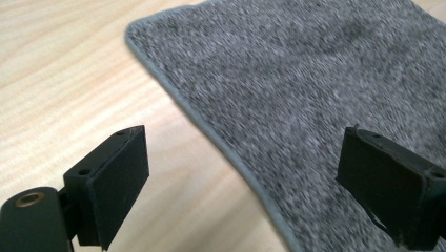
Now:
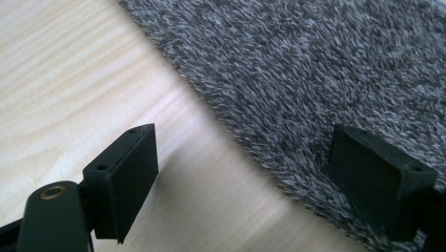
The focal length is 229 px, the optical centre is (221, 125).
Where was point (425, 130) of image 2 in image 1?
out of view
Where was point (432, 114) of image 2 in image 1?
out of view
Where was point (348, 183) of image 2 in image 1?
on the gripper
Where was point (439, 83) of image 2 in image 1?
out of view
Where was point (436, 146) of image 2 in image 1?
out of view
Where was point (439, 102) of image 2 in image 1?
out of view
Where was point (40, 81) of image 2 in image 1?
[160, 103]
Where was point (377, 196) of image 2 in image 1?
on the gripper
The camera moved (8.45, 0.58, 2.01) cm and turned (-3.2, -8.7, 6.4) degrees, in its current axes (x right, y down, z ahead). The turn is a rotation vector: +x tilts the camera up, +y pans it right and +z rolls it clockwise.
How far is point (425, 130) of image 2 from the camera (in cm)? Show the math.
Match in image 1: out of view, so can't triangulate
Depth ≈ 9.1 cm
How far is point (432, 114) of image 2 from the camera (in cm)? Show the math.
Match in image 1: out of view, so can't triangulate
Depth ≈ 9.3 cm
